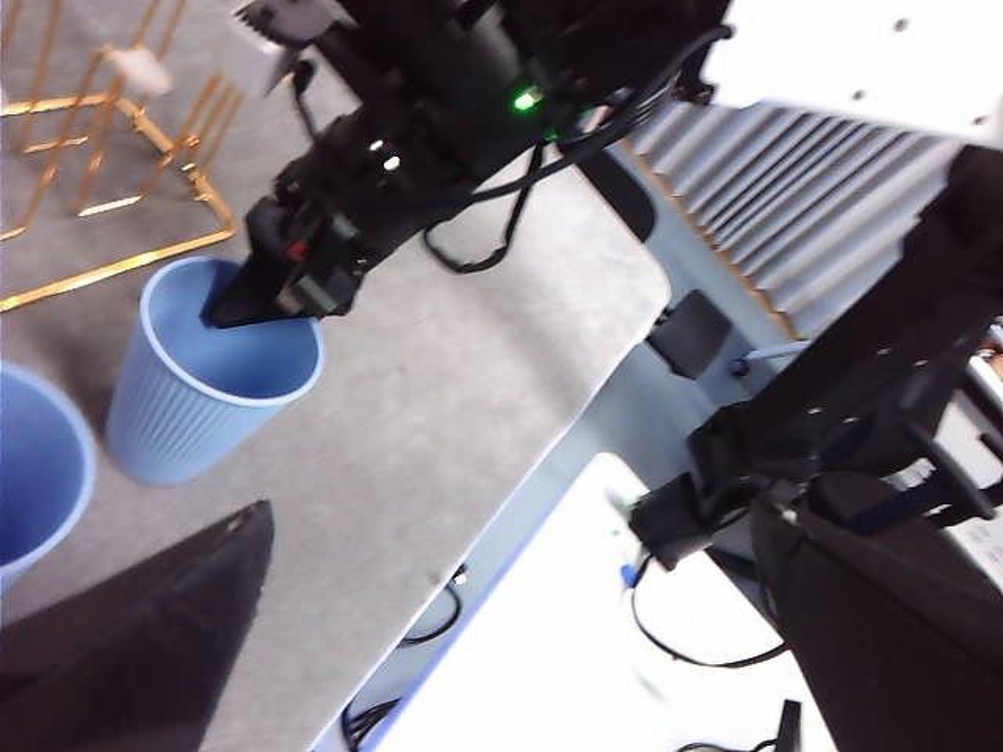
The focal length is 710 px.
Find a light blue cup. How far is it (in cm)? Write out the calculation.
Pixel: (199, 384)
Opposite edges: (141, 296), (249, 435)
Apparent span = √((249 − 141)² + (435 − 296)²) = 176 px
True span ≈ 7.9 cm
Depth = focal length × true span ÷ apparent span = 710 × 7.9 ÷ 176 = 31.9 cm
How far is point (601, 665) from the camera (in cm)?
51.4
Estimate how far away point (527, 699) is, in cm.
46.1
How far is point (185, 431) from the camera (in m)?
0.332
